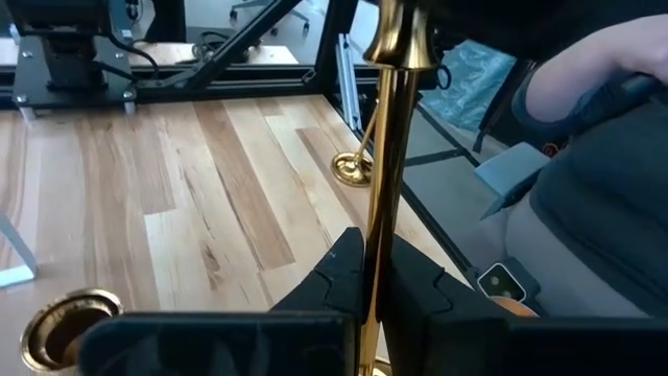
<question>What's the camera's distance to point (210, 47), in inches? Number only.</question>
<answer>22.9</answer>
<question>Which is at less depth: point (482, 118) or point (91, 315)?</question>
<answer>point (91, 315)</answer>
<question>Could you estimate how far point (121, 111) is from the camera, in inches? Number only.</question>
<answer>18.1</answer>
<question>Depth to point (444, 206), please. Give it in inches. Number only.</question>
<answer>73.6</answer>
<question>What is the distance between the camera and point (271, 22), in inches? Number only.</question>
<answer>19.4</answer>
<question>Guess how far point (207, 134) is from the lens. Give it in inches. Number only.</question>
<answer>18.6</answer>
